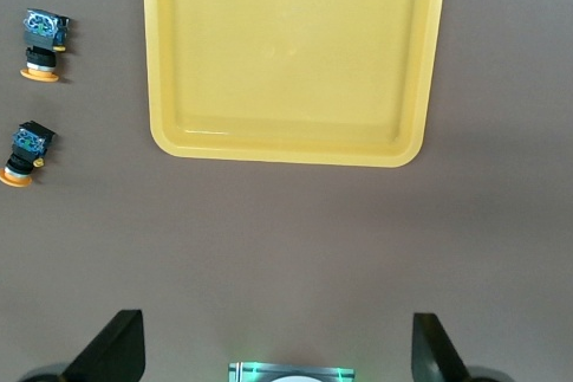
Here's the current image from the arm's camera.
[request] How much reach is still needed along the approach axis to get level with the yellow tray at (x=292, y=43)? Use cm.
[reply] 40.8 cm
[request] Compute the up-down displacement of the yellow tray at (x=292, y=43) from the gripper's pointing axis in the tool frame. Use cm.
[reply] up by 15.2 cm
